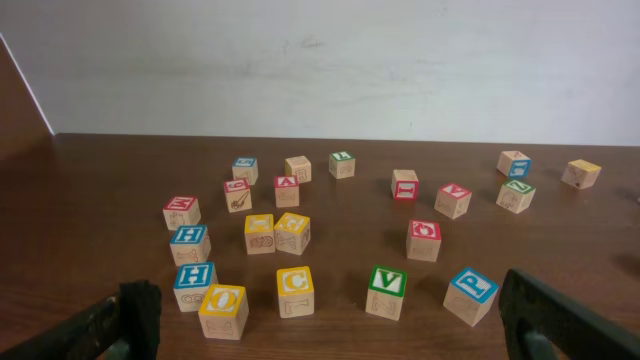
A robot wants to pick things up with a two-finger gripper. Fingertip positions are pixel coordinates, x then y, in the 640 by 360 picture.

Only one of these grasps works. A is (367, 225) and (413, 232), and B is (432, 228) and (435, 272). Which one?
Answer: B

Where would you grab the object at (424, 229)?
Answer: [[396, 242], [446, 250]]

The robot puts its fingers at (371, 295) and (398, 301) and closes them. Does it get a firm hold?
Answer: No

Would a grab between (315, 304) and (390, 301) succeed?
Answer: No

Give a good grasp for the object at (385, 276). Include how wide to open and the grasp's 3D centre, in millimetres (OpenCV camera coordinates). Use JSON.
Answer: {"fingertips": [[357, 291], [414, 305]], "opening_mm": 52, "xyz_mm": [58, 107, 294]}

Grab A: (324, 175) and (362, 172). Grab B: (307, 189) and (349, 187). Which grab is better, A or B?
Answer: A

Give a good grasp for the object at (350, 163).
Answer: [[319, 169], [360, 165]]

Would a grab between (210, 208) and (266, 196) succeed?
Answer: Yes

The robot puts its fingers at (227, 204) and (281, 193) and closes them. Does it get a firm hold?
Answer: No

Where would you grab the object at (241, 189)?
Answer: [[222, 205], [255, 199]]

